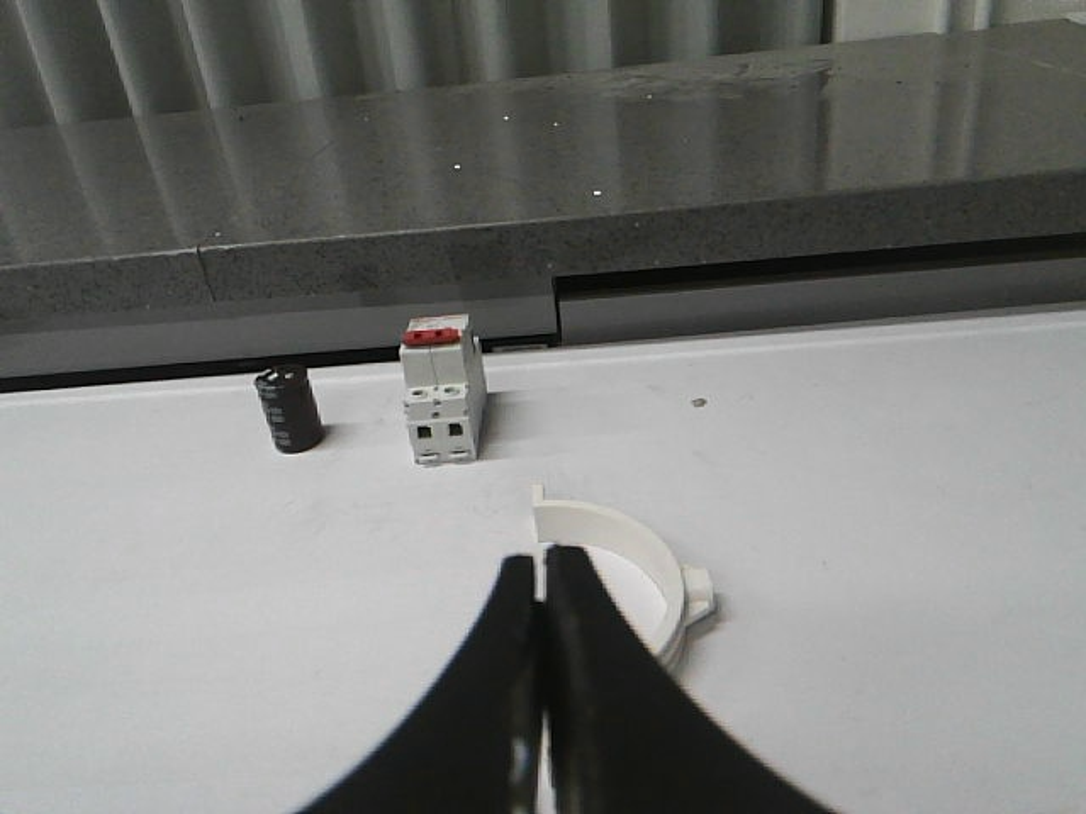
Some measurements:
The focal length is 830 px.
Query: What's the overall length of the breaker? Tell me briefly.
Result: Approximately 3.3 in.
